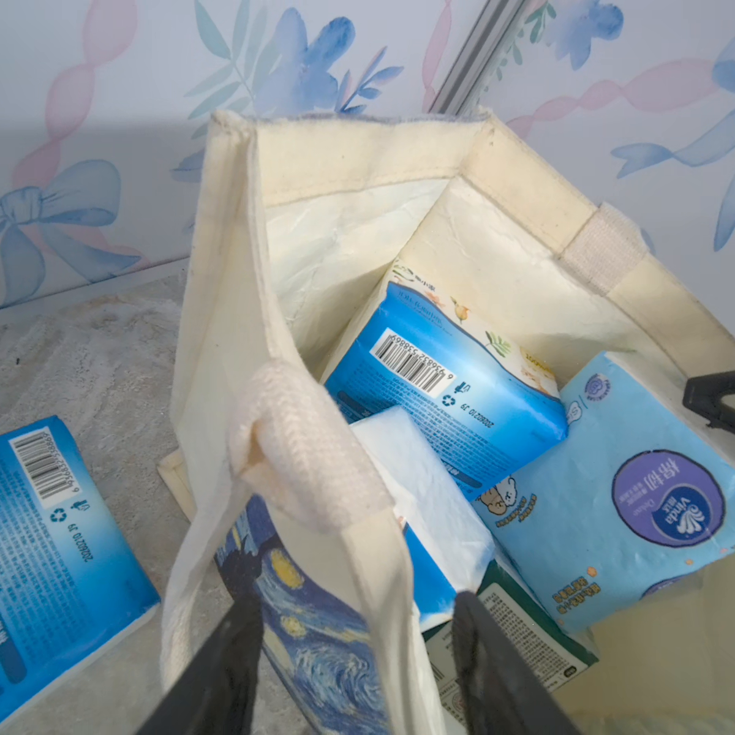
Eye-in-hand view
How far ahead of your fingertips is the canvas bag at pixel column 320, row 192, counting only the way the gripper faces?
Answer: Still 10 cm.
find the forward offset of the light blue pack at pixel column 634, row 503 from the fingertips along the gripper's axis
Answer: Around 10 cm to go.
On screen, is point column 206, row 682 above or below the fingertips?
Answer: In the photo, point column 206, row 682 is below the fingertips.
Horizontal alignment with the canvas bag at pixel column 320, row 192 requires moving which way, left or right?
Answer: I'm going with left.
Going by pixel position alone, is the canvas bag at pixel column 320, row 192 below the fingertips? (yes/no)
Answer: No.
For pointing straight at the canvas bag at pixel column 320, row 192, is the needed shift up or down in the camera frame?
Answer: That's a move up.
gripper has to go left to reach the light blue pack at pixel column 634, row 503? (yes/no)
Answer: No
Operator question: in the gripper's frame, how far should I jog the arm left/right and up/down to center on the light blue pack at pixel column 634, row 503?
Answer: It's 15 cm right and 7 cm down in the gripper's frame.
